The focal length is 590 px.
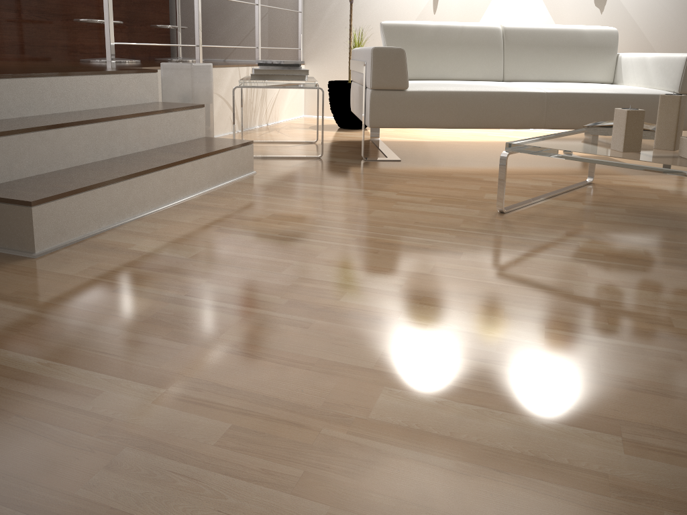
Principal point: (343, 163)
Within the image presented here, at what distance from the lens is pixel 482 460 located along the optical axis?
0.81 meters

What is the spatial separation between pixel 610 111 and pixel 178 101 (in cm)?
217

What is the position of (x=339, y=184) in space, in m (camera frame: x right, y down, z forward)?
(-0.02, 0.09, 2.48)

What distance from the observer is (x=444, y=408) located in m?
0.93

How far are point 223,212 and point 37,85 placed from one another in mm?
830

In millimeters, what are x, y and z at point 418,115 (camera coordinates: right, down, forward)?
(365, -237, 2863)

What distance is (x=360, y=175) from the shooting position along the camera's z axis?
8.76ft

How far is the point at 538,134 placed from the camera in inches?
165

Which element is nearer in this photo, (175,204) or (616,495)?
(616,495)

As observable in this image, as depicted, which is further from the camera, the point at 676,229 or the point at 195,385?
the point at 676,229

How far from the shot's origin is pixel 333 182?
252 cm

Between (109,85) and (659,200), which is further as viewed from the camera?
(109,85)

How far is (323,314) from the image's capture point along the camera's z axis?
1249 millimetres

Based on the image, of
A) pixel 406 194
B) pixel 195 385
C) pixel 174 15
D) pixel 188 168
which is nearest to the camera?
pixel 195 385

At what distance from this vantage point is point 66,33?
4158 millimetres

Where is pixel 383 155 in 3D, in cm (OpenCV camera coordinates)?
(22, -4, 319)

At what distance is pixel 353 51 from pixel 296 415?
111 inches

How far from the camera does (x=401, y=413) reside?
2.99 ft

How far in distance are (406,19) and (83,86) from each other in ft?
9.40

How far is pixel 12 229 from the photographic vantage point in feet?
5.14

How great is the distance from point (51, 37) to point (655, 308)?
4021 millimetres

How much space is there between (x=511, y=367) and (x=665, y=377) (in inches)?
10.4

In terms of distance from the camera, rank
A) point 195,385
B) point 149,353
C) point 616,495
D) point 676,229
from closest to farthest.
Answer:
1. point 616,495
2. point 195,385
3. point 149,353
4. point 676,229
